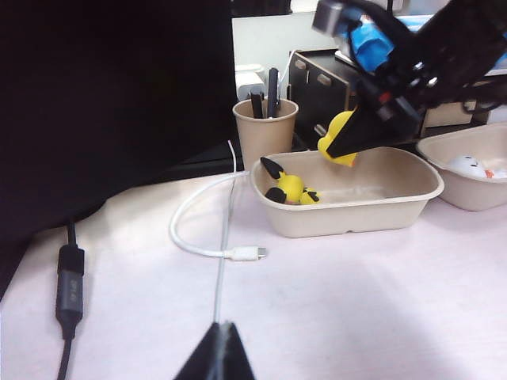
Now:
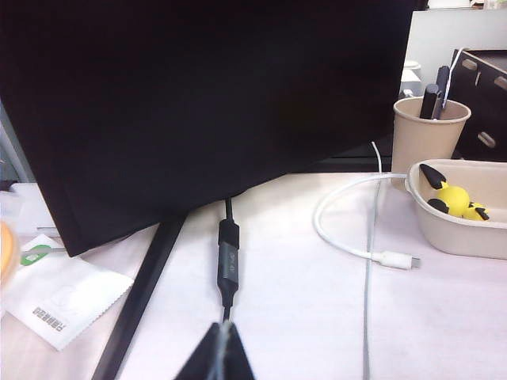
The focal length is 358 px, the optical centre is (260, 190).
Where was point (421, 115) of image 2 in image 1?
[254, 116]
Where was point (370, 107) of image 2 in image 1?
[210, 111]
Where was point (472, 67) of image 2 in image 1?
[302, 67]
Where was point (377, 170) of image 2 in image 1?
[232, 170]
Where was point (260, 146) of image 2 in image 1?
[92, 162]
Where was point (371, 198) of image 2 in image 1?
[226, 198]
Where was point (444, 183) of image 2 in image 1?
[281, 173]
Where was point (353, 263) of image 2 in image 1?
[207, 264]
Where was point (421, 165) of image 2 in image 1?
[261, 160]
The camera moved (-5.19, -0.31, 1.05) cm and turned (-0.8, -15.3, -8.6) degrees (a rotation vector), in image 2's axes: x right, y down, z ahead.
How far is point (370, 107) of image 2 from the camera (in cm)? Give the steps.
Same point in image 1: (210, 111)
Lens distortion: small
With the camera's turn undone = (210, 111) rotated by (0.8, 15.3, 8.6) degrees = (319, 106)
Shift in x = 319 - 370 = -51 px
Pixels from centre = 319 - 260 = 59 px
Depth = (focal length · move right - pixels from centre · move ahead) / shift = (358 · (-5.19) - 59 · 1.05) / (-51) = (-1858.02 - 61.95) / (-51) = -1919.97 / (-51) = 37.6 cm
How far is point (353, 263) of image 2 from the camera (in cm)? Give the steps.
Same point in image 1: (207, 264)
Lens distortion: small
With the camera's turn undone = (207, 264) rotated by (0.8, 15.3, 8.6) degrees = (293, 257)
Shift in x = 293 - 353 = -60 px
Pixels from centre = 293 - 260 = 33 px
Depth = (focal length · move right - pixels from centre · move ahead) / shift = (358 · (-5.19) - 33 · 1.05) / (-60) = (-1858.02 - 34.65) / (-60) = -1892.67 / (-60) = 31.5 cm
